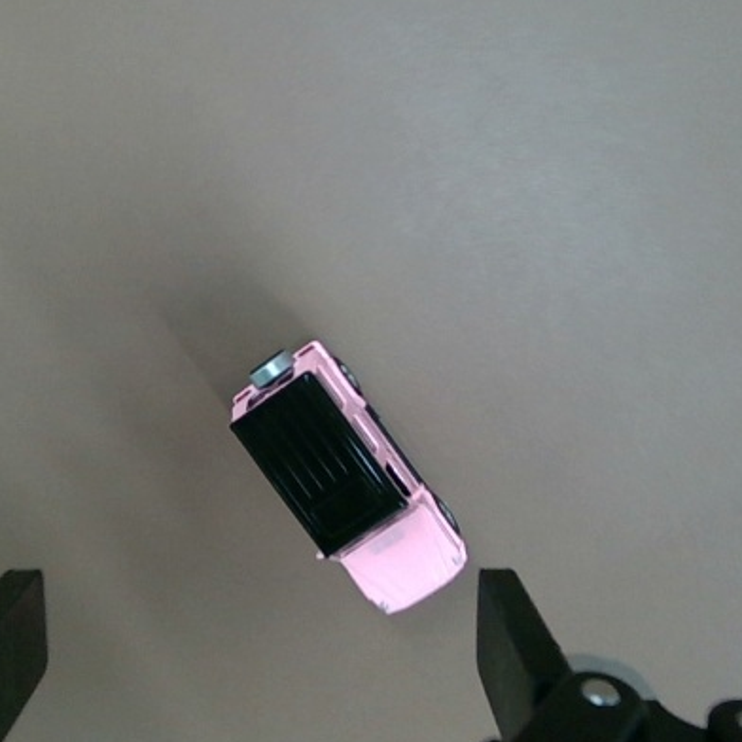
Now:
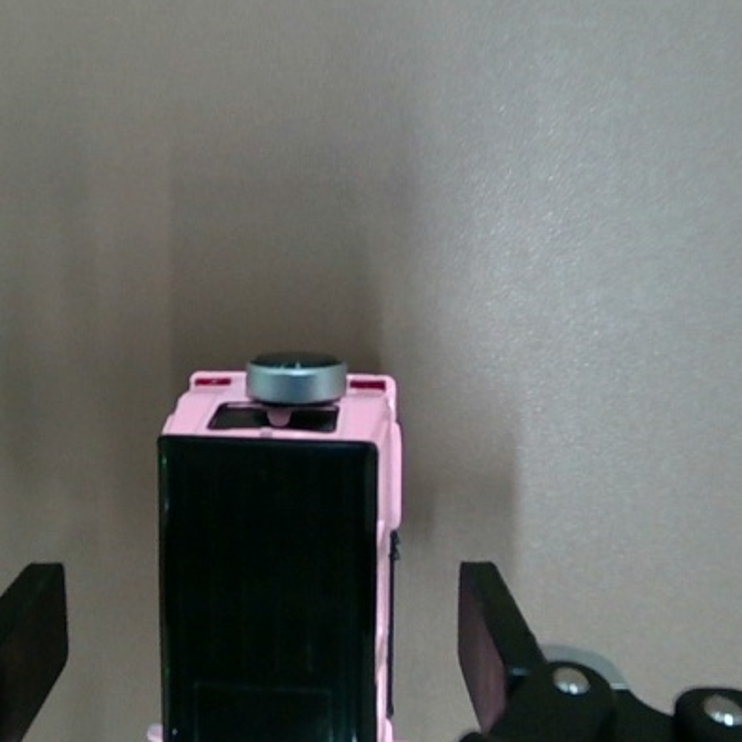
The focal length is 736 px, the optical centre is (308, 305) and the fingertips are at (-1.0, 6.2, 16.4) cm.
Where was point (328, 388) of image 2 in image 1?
[286, 362]
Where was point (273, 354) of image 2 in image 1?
[258, 366]
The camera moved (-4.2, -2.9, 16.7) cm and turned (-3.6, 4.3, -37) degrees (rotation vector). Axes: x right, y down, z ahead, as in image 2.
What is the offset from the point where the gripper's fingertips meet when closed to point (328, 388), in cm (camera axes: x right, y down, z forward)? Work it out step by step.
In image 1: (286, 362)
Lens distortion: small
Without the rotation = (286, 362) rotated by (3.6, -4.3, 37) degrees = (219, 277)
Disparity in y = 277 - 388 = -111 px
Pixels from centre = 277 - 305 = -28 px
Depth = (focal length * move down - pixels from centre * move ahead) / disparity = (736 * (-2.9) - (-28) * 16.7) / (-111) = (-2134.4 - (-467.6)) / (-111) = -1666.8 / (-111) = 15.0 cm
Right of the camera = (x - centre x) * depth / focal length = (328 - 308) * 15.0 / 736 = 0.4 cm
Down from the camera = (y - centre y) * depth / focal length = (388 - 305) * 15.0 / 736 = 1.7 cm
Offset = (right, down, depth) - fingertips = (0.4, 1.7, 15.0) - (-1.0, 6.2, 16.4) = (1.4, -4.5, -1.4) cm
Would the fingertips close on that exact spot? no
